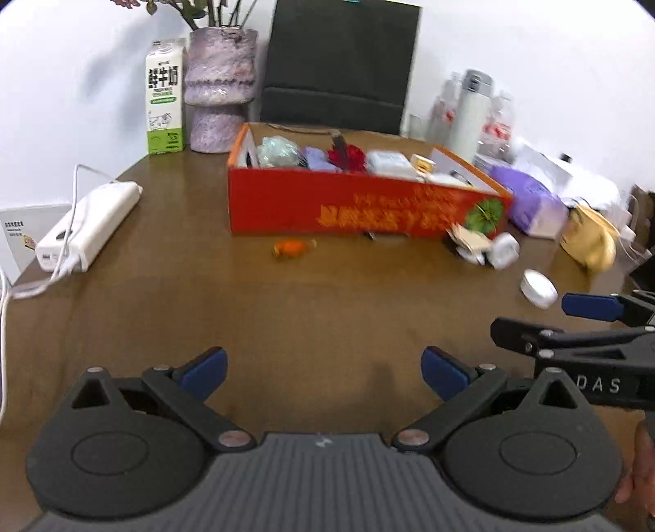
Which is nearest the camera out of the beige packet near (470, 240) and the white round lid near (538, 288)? The white round lid
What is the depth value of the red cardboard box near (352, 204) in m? About 0.295 meters
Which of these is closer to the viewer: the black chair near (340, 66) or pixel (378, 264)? Pixel (378, 264)
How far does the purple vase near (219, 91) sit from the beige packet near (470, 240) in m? About 0.456 meters
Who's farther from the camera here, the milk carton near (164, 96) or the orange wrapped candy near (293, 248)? The milk carton
